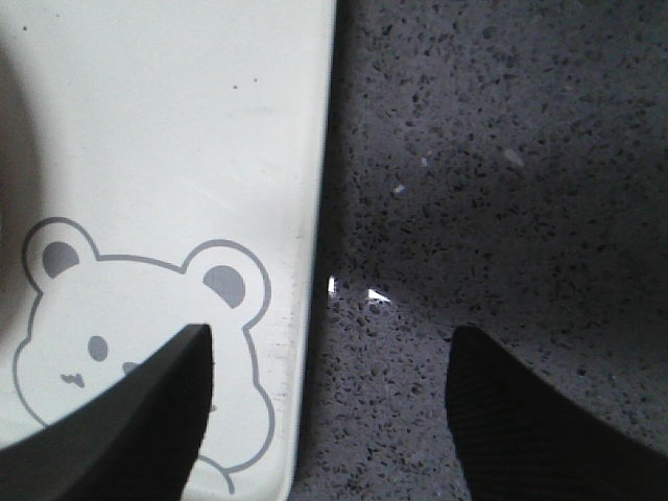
Operator: What's the range from the camera to point (556, 411)?
[A] 3 inches
[B] 2 inches
[C] 6 inches
Robot: A
Operator: How far from the camera would you say point (471, 176) is?
[A] 14 inches
[B] 6 inches
[C] 29 inches
[D] 61 inches
Robot: B
Operator: So how far away from us is point (495, 225) in this picture?
[A] 13 inches
[B] 6 inches
[C] 2 inches
[D] 3 inches
Robot: B
